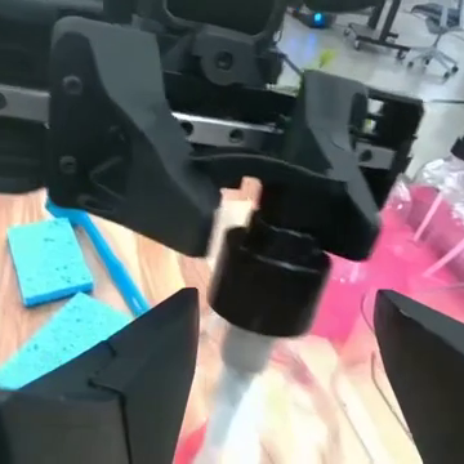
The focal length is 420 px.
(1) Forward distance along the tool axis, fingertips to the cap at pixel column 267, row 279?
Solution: The cap at pixel column 267, row 279: 8 millimetres.
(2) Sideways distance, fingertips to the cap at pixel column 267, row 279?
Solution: Just about 6 millimetres left.
